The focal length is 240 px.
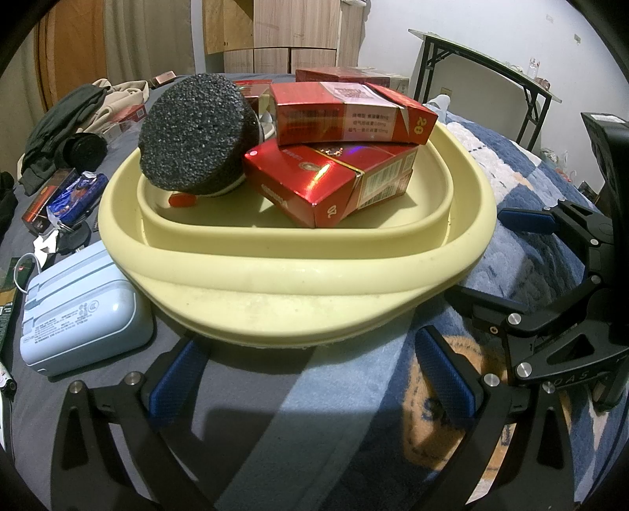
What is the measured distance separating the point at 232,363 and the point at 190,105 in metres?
0.124

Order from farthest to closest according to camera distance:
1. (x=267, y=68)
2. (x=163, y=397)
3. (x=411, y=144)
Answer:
(x=267, y=68), (x=411, y=144), (x=163, y=397)

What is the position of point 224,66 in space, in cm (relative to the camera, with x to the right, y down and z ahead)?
(-73.8, -170.7, 146.7)

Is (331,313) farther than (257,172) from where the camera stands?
No

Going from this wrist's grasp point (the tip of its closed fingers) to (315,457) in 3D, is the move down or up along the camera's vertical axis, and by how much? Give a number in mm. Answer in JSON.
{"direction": "down", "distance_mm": 39}

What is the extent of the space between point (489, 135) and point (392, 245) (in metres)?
0.330

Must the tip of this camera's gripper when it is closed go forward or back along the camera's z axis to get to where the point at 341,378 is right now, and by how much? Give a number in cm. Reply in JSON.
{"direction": "back", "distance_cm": 4.2}

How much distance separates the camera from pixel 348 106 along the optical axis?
0.095 meters

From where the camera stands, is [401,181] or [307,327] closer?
[307,327]

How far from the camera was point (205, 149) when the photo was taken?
9.5cm

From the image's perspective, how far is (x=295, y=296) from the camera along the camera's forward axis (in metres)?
0.073

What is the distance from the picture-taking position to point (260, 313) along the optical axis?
7.0 cm

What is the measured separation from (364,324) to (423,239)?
53 millimetres

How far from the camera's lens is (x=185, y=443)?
0.070 metres

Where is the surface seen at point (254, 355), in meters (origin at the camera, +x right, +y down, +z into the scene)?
(-0.023, 0.040, 0.096)

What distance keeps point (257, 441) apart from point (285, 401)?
2.2 centimetres

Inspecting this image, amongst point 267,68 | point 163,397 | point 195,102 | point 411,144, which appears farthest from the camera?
point 267,68

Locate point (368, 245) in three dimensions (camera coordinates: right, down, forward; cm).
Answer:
(2.3, -0.7, 9.1)

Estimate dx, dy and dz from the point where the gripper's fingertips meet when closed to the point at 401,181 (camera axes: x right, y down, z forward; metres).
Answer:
(0.058, -0.085, 0.005)

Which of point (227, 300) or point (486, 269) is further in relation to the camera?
point (486, 269)

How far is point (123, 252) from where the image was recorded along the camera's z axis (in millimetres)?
79

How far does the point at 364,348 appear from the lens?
9.6 cm

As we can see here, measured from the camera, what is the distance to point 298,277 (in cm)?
7.4

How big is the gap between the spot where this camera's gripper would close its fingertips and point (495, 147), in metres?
0.321

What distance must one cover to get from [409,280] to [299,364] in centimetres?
5.5

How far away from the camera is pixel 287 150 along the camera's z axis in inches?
4.18

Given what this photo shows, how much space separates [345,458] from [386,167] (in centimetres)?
13.1
